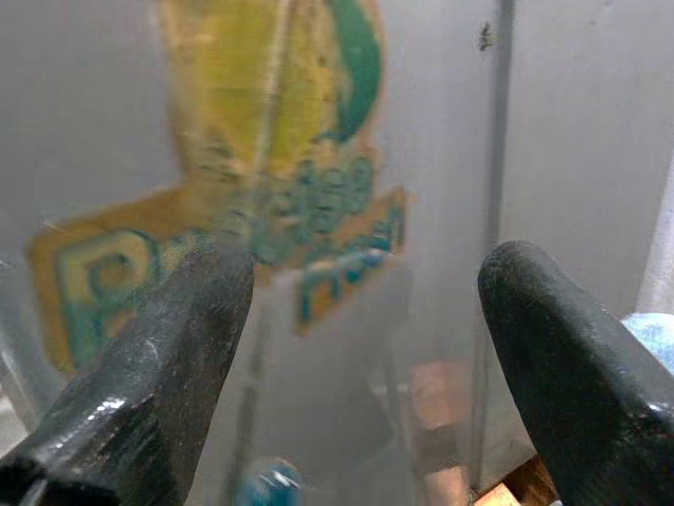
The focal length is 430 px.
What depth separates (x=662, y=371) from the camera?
0.058 meters

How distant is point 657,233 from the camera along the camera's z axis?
2.104 feet

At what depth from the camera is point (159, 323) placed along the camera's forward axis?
0.066 m

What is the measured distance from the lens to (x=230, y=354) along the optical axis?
86 millimetres

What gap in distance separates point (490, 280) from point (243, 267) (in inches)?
2.15

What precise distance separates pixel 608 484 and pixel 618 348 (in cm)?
2.0

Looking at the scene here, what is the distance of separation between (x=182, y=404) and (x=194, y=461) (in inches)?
0.49

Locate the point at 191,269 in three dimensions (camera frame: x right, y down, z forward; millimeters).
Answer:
(-28, 4, 81)

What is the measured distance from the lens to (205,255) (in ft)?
0.284

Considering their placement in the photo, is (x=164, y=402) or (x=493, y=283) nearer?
(x=164, y=402)

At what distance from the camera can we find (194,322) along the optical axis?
0.069 meters

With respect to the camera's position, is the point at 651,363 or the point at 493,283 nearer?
the point at 651,363

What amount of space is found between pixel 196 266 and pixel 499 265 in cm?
6.3

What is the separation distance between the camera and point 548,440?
74 mm

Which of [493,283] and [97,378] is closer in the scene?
[97,378]

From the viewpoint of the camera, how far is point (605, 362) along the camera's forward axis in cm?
6.1

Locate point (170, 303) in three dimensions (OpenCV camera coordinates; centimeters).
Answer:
(-2.8, 0.9, 7.0)

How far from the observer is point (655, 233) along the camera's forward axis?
0.640 m

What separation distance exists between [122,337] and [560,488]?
74 millimetres

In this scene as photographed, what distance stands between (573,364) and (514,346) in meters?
0.019

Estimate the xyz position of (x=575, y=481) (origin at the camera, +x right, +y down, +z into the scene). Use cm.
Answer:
(3.8, 3.7, 6.7)
